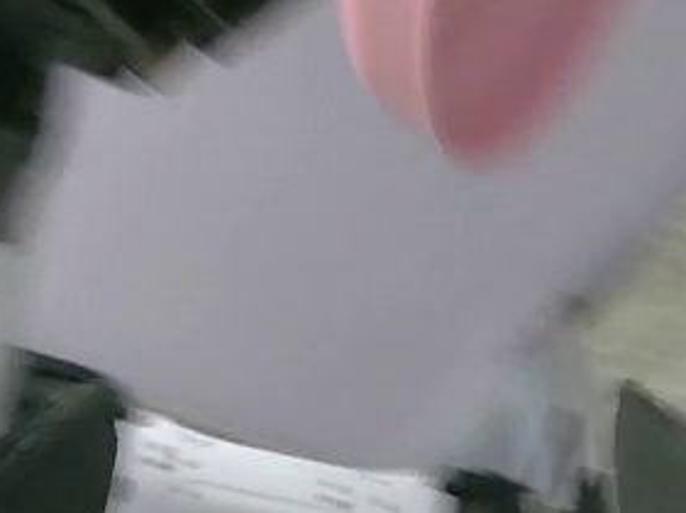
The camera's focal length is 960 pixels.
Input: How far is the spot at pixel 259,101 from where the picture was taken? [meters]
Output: 0.752 m
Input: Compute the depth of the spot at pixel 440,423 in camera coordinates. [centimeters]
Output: 93.8 cm
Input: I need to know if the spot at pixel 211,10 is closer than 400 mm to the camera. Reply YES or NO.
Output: YES
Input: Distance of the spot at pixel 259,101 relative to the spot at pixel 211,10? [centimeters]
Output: 51.1 cm
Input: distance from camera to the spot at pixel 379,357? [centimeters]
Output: 89.3 cm
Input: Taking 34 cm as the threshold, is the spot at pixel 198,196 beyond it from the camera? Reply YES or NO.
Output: YES
